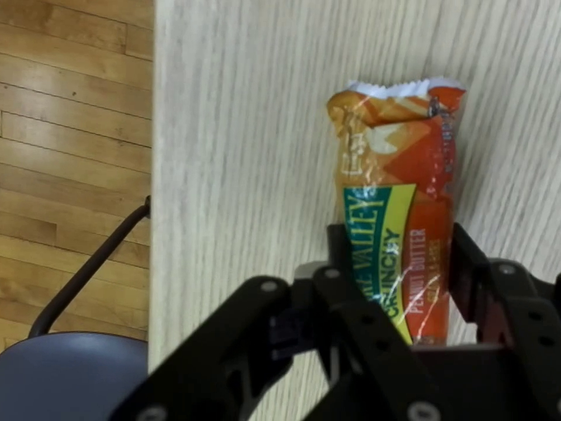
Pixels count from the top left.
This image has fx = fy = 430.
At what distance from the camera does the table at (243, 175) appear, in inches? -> 6.9
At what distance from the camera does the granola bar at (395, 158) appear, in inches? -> 5.5
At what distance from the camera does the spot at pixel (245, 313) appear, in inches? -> 4.3
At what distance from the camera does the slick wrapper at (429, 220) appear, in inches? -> 5.7
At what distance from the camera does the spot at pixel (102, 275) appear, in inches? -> 47.7
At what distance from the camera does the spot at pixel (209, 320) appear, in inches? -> 4.2
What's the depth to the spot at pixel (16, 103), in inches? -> 42.0
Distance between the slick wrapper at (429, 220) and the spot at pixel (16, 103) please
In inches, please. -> 46.1
